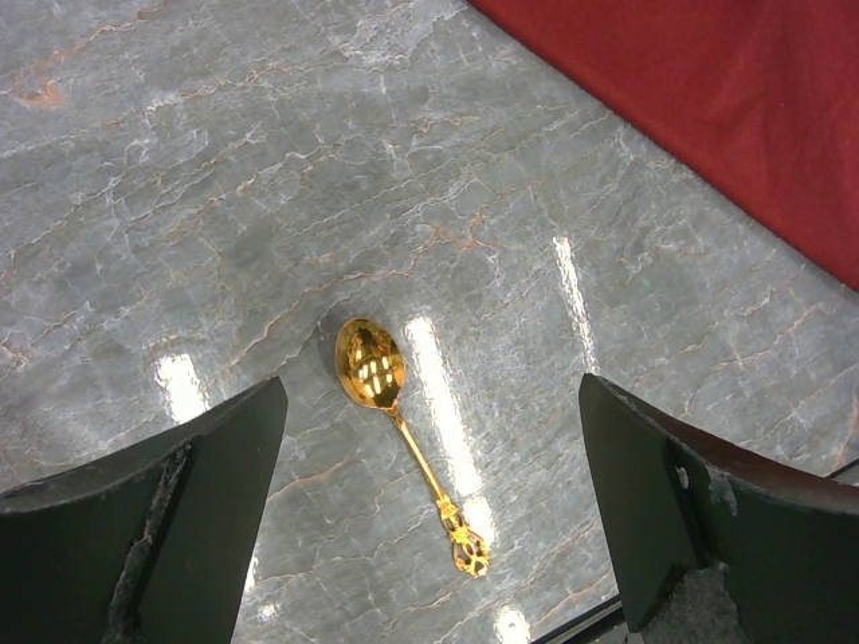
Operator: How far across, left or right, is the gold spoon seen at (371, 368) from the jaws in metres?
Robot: Around 0.037 m to the left.
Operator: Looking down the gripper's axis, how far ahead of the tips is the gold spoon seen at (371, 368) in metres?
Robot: 0.098 m along the approach axis.
